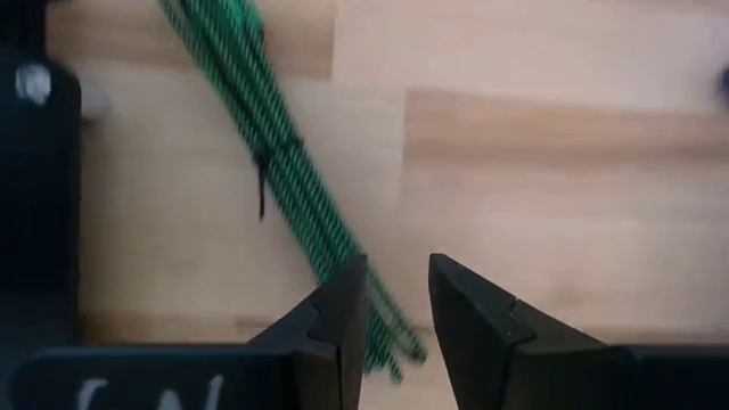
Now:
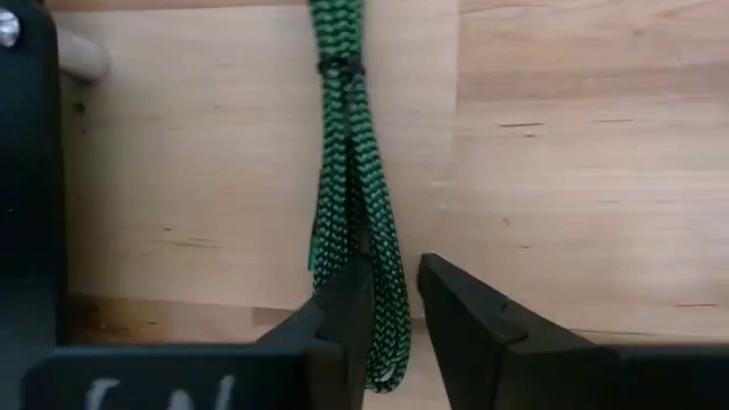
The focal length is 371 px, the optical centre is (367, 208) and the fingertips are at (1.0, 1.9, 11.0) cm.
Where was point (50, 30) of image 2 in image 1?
[76, 90]
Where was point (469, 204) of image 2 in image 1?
[408, 232]
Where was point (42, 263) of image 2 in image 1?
[56, 281]
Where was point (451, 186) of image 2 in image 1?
[397, 219]
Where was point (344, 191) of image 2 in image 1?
[312, 220]
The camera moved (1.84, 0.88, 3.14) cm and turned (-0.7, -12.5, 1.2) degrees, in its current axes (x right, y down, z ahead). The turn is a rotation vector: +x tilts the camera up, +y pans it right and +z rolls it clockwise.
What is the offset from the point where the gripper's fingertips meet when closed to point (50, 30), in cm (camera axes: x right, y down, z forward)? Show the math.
Match in image 1: (76, 90)
Lens distortion: small
With the camera's turn undone = (76, 90) rotated by (0.7, 12.5, -1.2) degrees = (186, 105)
Disparity in x = 186 − 50 = 136 px
Pixels from centre = 186 − 367 = -181 px
Depth = (focal length × move right − pixels from centre × move ahead) / disparity = (371 × 1.84 − (-181) × 3.14) / 136 = (682.64 − (-568.34)) / 136 = 1250.98 / 136 = 9.2 cm
Right of the camera ≈ -8.0 cm
Down from the camera ≈ -4.5 cm
Offset = (right, down, depth) − fingertips = (-8.0, -4.5, 9.2) − (1.0, 1.9, 11.0) = (-9.0, -6.4, -1.8) cm
Would the fingertips close on that exact spot? no
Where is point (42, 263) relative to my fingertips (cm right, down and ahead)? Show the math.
Match in image 1: (56, 281)
Lens distortion: small
With the camera's turn undone = (56, 281) rotated by (0.7, 12.5, -1.2) degrees = (176, 272)
Disparity in x = 176 − 42 = 134 px
Pixels from centre = 176 − 367 = -191 px
Depth = (focal length × move right − pixels from centre × move ahead) / disparity = (371 × 1.84 − (-191) × 3.14) / 134 = (682.64 − (-599.74)) / 134 = 1282.38 / 134 = 9.6 cm
Right of the camera = (x − centre x) × depth / focal length = (42 − 367) × 9.6 / 371 = -8.4 cm
Down from the camera = (y − centre y) × depth / focal length = (263 − 208) × 9.6 / 371 = 1.4 cm
Offset = (right, down, depth) − fingertips = (-8.4, 1.4, 9.6) − (1.0, 1.9, 11.0) = (-9.4, -0.5, -1.4) cm
Would the fingertips close on that exact spot? no
